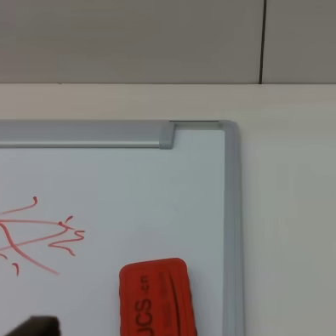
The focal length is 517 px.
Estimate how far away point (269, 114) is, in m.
0.600
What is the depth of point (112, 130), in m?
0.564
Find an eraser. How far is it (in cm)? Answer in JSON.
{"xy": [156, 325], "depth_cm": 38.0}
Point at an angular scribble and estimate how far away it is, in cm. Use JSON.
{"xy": [31, 239], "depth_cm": 46.4}
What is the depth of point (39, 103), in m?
0.600
